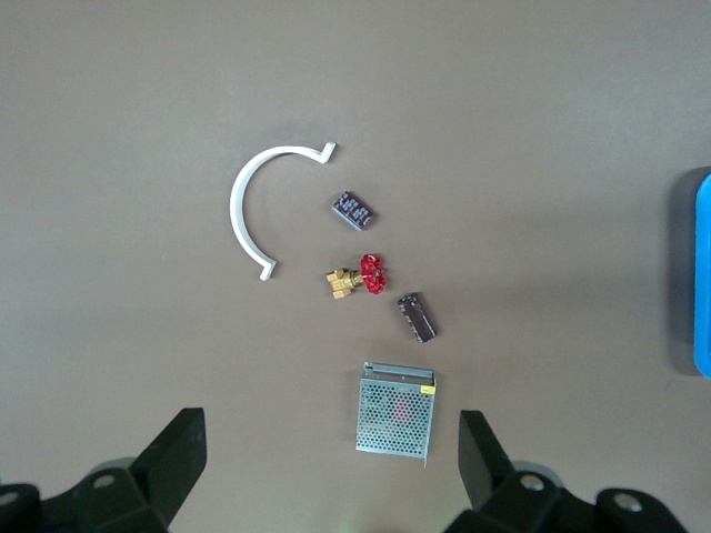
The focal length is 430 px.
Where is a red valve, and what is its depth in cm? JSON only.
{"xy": [373, 271], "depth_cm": 54.1}
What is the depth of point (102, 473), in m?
0.10
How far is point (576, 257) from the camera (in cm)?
54.3
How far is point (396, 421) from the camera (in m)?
0.59
